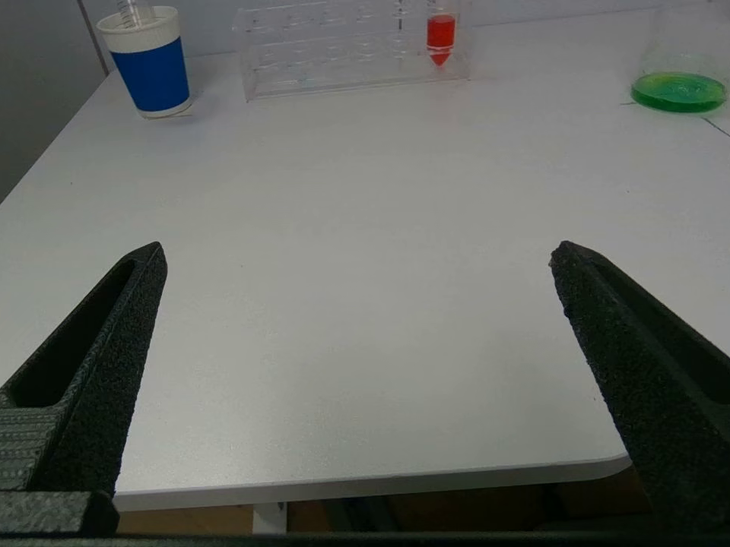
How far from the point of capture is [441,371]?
0.260 metres

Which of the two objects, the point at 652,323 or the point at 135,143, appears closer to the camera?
the point at 652,323

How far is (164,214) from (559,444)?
311 mm

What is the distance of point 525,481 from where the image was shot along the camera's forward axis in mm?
230

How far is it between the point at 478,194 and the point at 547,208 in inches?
1.89

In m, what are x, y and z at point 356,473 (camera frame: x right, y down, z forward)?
(-0.004, 0.091, 0.223)

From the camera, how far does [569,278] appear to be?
12.0 cm

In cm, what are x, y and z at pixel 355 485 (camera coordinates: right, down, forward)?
(-0.5, 9.7, 22.4)

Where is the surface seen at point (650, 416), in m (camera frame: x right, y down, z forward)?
(0.048, 0.024, 0.087)

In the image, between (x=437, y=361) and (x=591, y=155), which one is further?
(x=591, y=155)

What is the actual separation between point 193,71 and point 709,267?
22.72 inches

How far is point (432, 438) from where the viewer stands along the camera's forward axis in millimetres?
234

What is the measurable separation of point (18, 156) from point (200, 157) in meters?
0.566

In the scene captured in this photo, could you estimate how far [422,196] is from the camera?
0.374m

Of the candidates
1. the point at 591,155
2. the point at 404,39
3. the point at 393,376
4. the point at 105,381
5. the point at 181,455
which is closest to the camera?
the point at 105,381

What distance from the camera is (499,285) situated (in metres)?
0.303

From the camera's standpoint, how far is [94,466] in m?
0.078

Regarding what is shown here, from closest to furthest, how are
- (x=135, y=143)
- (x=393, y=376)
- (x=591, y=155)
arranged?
(x=393, y=376)
(x=591, y=155)
(x=135, y=143)

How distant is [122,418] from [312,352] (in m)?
0.183

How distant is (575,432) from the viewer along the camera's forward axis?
9.22 inches

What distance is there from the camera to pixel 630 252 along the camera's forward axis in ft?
1.042

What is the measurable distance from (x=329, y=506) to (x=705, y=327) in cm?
21.6

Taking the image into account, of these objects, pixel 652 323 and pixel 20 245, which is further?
pixel 20 245
